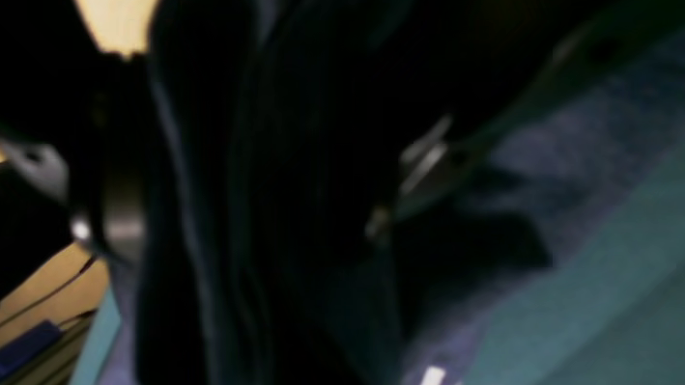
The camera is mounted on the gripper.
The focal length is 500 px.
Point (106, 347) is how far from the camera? 286 mm
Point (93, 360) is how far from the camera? 297 mm
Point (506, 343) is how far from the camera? 203 mm
